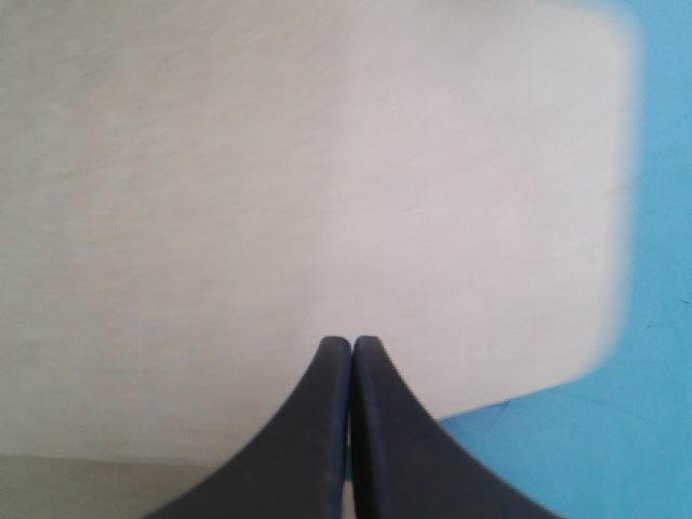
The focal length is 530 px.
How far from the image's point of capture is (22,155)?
22.0 cm

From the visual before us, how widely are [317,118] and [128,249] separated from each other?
3.71 inches

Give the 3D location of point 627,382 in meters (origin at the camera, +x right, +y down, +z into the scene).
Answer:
(0.108, 0.056, 0.205)

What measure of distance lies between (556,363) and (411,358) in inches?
2.18

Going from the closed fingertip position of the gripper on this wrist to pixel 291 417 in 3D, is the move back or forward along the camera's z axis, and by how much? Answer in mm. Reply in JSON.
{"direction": "back", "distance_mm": 39}

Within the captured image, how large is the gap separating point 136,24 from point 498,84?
0.536ft

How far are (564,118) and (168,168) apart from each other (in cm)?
17.2

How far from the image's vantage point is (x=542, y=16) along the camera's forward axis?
252mm

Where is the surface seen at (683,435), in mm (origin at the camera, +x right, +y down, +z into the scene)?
(127, 75, 201)

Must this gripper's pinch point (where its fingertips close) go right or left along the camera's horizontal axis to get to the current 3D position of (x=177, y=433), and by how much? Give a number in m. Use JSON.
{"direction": "left", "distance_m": 0.061}

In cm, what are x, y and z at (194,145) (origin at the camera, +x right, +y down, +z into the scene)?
(-6.3, -3.7, 22.5)

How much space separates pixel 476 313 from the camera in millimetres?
210

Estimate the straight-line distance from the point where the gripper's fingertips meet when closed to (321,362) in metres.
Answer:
0.022

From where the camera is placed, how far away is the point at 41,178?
217mm

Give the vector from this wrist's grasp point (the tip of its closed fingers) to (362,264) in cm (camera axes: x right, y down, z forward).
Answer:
(0.6, -2.0, 9.1)

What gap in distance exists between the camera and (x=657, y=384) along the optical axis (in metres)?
0.206

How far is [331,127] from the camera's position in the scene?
0.229 metres

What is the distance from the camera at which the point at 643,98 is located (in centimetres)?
24.1

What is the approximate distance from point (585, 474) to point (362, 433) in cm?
14.6

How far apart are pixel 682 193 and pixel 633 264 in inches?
1.60

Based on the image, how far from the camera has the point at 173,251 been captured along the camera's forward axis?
21.2cm

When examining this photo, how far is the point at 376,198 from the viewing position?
221 mm
